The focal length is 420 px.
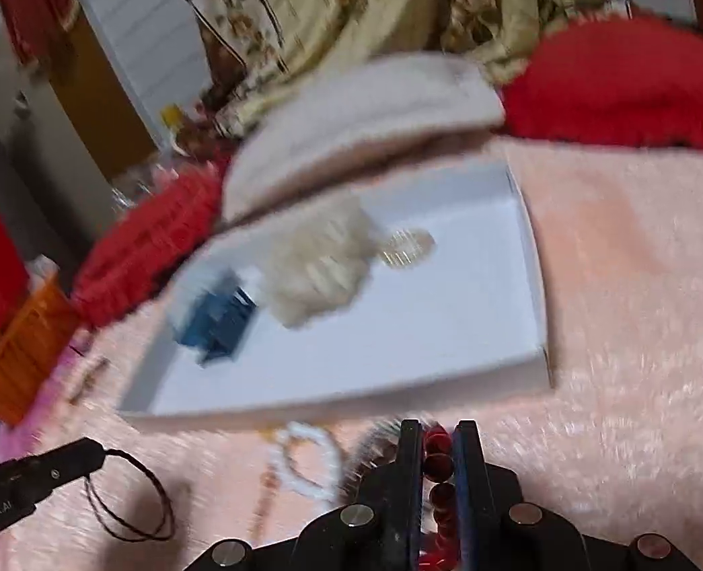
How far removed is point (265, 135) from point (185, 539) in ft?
1.605

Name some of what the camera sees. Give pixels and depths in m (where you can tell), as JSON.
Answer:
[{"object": "red beads", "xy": [439, 490], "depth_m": 0.111}, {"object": "thin black cord", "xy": [132, 500]}]

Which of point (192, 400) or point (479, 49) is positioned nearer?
point (192, 400)

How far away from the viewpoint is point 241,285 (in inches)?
16.62

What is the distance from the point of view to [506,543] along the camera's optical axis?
2.53 inches

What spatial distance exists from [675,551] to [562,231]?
248 mm

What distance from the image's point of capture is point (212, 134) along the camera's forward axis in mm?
997

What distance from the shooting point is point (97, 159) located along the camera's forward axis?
1401 millimetres

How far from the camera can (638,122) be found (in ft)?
0.993

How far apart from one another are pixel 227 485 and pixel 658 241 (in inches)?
12.51

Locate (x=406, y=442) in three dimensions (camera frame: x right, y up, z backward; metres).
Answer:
(0.014, -0.041, -0.101)

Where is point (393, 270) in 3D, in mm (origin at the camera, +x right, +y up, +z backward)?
(32, 12, -316)

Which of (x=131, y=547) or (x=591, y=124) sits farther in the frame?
(x=591, y=124)

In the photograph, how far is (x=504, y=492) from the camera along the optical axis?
0.256ft

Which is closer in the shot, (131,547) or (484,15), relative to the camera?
(131,547)

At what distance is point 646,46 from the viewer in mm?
303

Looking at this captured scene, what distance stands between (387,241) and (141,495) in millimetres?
287

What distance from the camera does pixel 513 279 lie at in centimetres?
25.0
